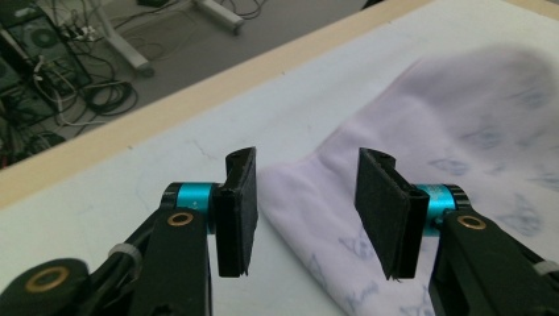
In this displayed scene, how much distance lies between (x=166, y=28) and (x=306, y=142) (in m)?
1.724

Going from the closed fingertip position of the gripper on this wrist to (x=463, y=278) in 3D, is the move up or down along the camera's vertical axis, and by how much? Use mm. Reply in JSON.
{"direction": "down", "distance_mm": 17}

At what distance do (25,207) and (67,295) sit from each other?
28.6 cm

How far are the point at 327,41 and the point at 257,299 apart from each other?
1.182ft

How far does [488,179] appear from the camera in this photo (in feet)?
0.849

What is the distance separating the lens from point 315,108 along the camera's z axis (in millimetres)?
324

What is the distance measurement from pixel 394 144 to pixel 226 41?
4.909 ft

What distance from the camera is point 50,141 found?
3.735 ft

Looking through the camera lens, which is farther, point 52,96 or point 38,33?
point 52,96

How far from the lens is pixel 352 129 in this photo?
11.87 inches

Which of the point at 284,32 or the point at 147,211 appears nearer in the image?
the point at 147,211

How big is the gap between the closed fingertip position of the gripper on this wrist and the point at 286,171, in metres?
0.158

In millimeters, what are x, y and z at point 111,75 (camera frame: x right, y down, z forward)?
(-842, -413, 1423)

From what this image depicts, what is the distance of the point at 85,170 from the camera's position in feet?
0.923

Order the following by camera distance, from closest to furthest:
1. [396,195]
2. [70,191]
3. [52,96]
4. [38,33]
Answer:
[396,195]
[70,191]
[38,33]
[52,96]

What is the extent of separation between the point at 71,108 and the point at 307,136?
1396 millimetres

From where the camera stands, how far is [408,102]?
0.323 m

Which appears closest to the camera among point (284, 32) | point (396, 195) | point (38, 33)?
point (396, 195)

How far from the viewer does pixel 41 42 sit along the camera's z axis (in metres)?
1.191

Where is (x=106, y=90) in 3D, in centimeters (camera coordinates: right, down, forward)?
(-82.8, -32.5, 135.6)

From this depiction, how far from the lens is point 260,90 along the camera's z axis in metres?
0.346

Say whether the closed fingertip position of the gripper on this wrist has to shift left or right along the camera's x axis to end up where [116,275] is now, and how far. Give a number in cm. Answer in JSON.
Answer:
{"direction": "left", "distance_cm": 4.4}

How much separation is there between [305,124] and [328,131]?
0.026 m

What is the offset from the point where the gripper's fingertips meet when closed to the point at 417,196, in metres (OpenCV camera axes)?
(0.026, 0.003, -0.040)

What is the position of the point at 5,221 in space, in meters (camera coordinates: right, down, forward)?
(-0.240, 0.056, 0.250)

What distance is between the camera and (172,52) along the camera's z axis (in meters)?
1.533

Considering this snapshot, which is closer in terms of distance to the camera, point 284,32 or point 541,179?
point 541,179
